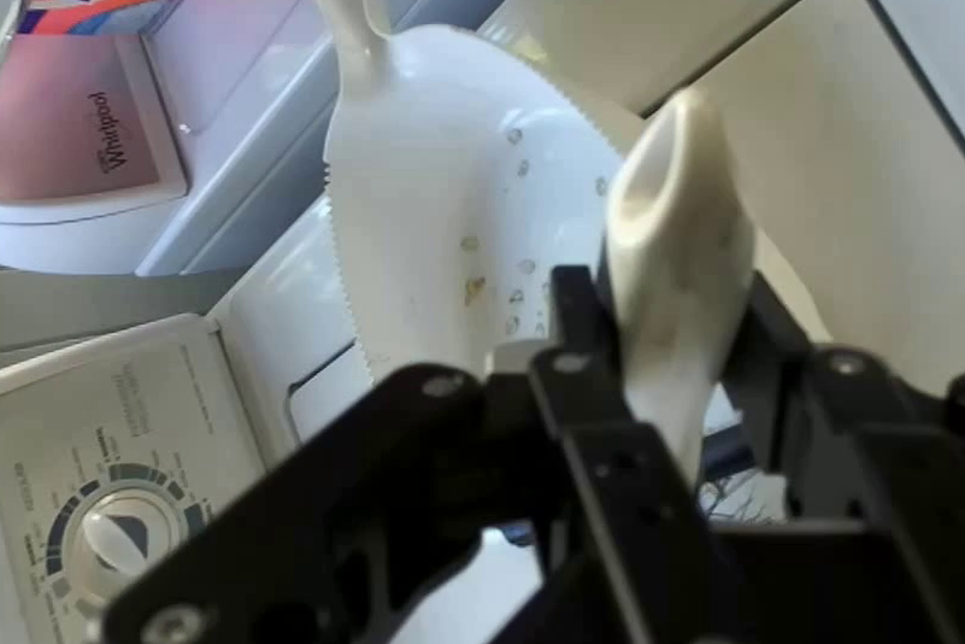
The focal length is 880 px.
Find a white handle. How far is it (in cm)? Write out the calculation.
Position in the image: (676, 222)
Opposite edges: (611, 285), (748, 285)
Size in the image = 748 − 611 = 137 px
True size ≈ 2.3 cm
Distance = focal length × true size ÷ size in the image = 880 × 2.3 ÷ 137 = 14.8 cm
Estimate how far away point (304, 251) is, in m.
0.56
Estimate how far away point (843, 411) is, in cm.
11.5
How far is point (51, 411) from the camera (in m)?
0.57
